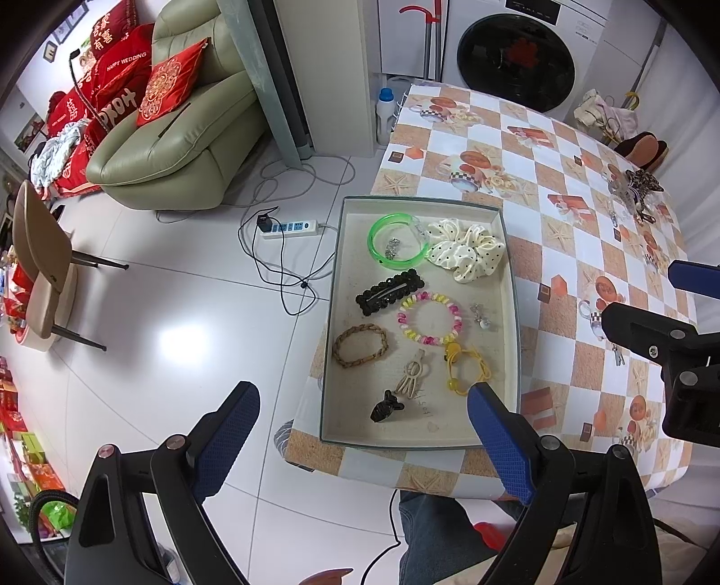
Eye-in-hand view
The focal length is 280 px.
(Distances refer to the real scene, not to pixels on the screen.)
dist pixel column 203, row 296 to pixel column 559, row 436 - 1156 mm
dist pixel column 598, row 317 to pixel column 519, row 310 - 147 mm
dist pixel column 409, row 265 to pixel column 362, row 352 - 117 mm
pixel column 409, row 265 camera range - 327 mm
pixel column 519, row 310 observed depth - 314 mm
